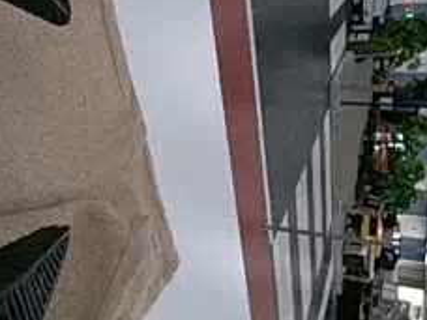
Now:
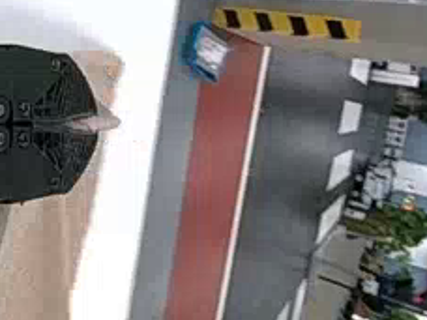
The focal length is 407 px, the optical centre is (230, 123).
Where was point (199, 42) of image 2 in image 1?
out of view
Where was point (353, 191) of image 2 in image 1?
[353, 16]
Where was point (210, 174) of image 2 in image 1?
[217, 20]
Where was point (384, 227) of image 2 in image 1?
[391, 41]
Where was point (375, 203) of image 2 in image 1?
[377, 20]
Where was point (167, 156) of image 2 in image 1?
hidden
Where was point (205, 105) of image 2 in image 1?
out of view
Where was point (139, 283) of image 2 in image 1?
hidden
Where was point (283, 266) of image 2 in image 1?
[306, 101]
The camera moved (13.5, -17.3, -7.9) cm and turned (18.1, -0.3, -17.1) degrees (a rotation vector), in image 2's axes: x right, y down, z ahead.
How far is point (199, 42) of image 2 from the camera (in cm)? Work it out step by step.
Match in image 1: out of view, so can't triangulate
Depth by eye ≈ 203.5 cm
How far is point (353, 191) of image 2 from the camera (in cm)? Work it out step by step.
Match in image 1: (353, 16)
Lens distortion: small
Corrected for the turn = (353, 16) rotated by (-18.1, 0.3, 17.1) degrees = (360, 185)
Parallax in x = 360 − 353 = 7 px, too small to triangulate
Depth by eye ≈ 914.2 cm
